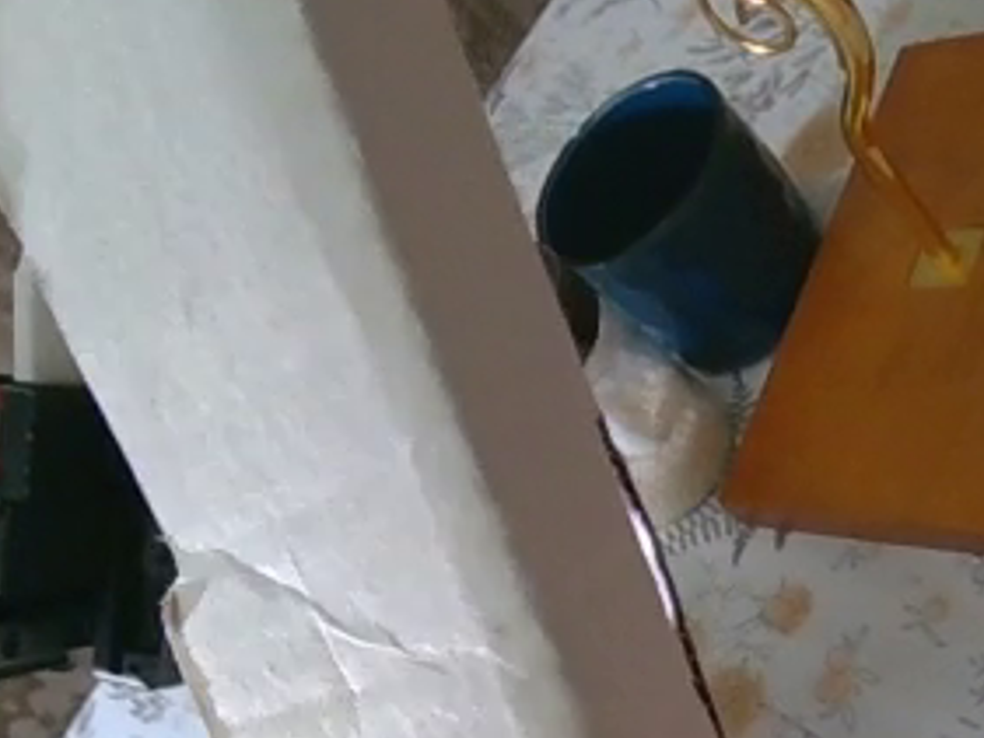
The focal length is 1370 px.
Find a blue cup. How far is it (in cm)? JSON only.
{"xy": [670, 222], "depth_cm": 48.2}
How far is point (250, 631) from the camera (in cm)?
9.5
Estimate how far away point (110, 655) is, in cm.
30.4
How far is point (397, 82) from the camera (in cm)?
9.4
